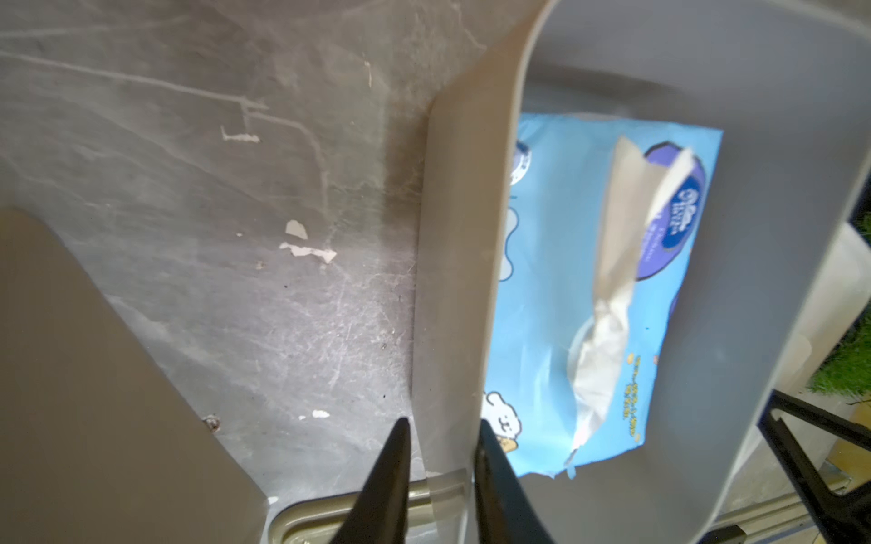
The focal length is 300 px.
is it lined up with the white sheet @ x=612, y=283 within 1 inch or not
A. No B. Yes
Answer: A
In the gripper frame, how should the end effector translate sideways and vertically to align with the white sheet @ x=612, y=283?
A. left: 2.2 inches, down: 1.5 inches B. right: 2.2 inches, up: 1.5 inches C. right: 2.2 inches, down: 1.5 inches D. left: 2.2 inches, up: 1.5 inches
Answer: B
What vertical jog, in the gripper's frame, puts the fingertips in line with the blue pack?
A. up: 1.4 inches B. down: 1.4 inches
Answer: A
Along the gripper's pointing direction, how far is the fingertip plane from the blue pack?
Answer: 0.8 inches
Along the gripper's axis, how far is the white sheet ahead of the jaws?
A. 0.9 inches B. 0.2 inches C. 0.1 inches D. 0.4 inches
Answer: A
